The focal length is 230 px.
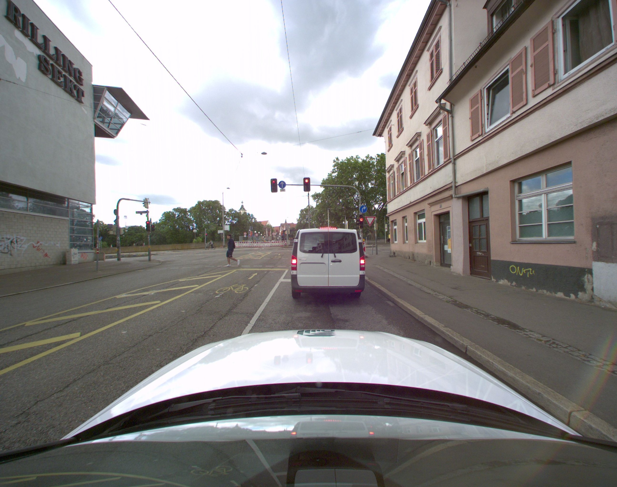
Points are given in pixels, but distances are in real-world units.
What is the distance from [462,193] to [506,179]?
69.9 inches

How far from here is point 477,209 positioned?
8559 millimetres

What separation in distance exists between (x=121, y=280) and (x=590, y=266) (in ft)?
49.5

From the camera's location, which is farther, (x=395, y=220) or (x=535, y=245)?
(x=395, y=220)

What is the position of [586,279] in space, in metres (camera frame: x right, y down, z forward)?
(5.90, 0.79, 4.97)

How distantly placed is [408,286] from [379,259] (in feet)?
28.1

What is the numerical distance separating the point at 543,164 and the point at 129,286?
13.0 m

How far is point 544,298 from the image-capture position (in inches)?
214

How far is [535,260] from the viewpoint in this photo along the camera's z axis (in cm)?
610

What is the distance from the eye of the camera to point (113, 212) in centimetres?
2087

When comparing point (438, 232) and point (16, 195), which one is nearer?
point (438, 232)

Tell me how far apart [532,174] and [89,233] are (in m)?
29.7

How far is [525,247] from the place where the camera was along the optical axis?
639 centimetres

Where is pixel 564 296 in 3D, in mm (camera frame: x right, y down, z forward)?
(5921, 1271, 5443)

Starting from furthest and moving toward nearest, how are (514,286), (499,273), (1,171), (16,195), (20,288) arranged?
(16,195) → (1,171) → (20,288) → (499,273) → (514,286)

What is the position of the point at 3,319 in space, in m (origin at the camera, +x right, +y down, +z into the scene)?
(-6.43, 1.60, 4.80)

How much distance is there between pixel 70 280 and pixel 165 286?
652 centimetres

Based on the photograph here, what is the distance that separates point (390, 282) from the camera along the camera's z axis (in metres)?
7.75

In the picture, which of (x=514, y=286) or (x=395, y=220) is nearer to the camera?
(x=514, y=286)

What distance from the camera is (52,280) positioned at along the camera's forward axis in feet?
34.7

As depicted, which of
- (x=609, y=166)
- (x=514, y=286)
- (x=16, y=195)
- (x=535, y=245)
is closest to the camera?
(x=609, y=166)

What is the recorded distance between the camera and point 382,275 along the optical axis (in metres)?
9.19

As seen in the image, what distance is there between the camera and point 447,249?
10.7 m
